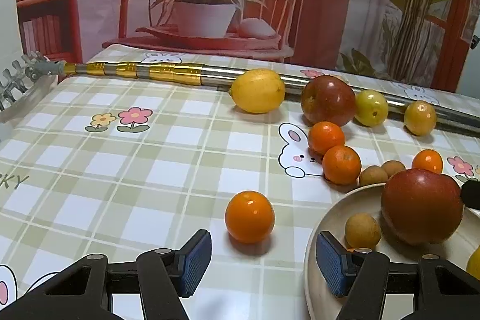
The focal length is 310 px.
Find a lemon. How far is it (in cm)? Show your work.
Position in the image: (258, 91)
Opposite edges: (229, 91), (285, 91)
Apparent size = 285 - 229 = 56 px
Real size ≈ 6.4 cm
Depth = focal length * real size / apparent size = 310 * 6.4 / 56 = 35.4 cm
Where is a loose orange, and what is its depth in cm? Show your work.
Position in the image: (250, 216)
Opposite edges: (249, 190), (249, 245)
Apparent size = 245 - 190 = 55 px
Real size ≈ 3.8 cm
Depth = focal length * real size / apparent size = 310 * 3.8 / 55 = 21.4 cm
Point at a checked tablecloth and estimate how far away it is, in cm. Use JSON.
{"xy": [83, 165], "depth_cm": 26.2}
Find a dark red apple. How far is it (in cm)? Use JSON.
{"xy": [329, 100], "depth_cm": 32.8}
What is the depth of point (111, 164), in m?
0.271
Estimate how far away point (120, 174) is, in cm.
26.1
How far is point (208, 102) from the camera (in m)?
0.380
